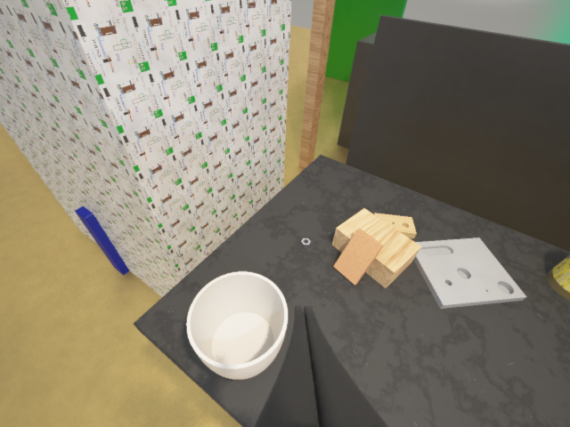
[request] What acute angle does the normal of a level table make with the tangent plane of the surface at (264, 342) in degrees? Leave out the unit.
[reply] 90
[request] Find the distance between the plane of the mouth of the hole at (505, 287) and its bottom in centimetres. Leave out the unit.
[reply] 1
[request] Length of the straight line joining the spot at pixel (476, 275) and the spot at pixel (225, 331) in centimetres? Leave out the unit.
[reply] 44
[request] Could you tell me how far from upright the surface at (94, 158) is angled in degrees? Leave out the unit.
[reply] 0
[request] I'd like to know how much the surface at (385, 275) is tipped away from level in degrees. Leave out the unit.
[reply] 90
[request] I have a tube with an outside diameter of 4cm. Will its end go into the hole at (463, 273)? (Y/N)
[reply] N
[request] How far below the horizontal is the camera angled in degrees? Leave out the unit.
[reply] 45
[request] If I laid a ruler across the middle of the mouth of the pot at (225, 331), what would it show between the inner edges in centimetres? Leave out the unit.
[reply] 11
